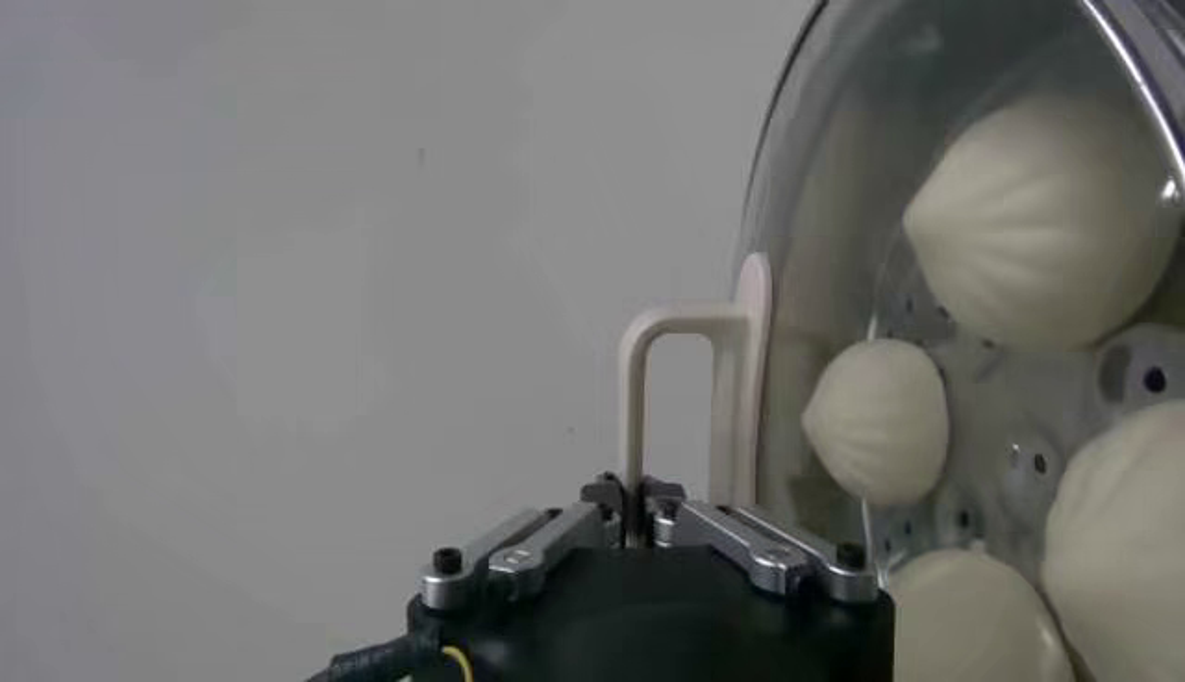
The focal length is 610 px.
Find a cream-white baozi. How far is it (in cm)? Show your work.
Position in the image: (874, 416)
Opposite edges: (866, 341), (884, 505)
Span in pixels = sqrt((884 - 866)^2 + (505 - 341)^2) = 165 px
Real span ≈ 7.7 cm
Depth = focal length * real span / span in pixels = 610 * 7.7 / 165 = 28.5 cm
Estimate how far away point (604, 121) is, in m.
0.51
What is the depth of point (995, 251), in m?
0.19
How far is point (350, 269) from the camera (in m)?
0.52
